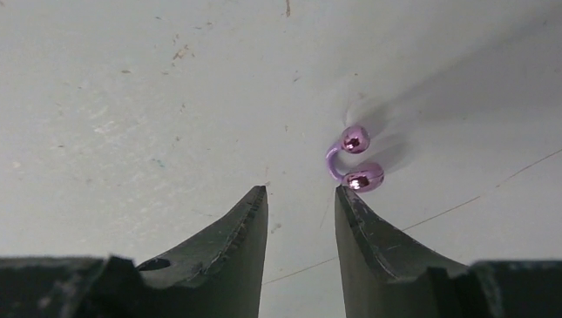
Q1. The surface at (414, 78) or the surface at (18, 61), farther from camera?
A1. The surface at (18, 61)

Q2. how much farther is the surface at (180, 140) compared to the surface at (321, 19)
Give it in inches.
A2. ~1.4 inches

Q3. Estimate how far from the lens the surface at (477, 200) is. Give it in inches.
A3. ~6.8 inches

